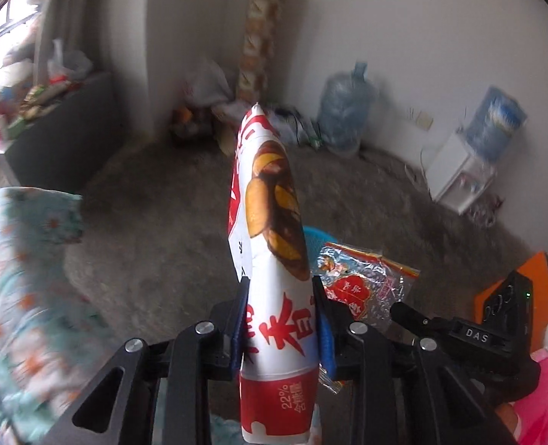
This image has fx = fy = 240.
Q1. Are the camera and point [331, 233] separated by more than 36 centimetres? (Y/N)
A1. Y.

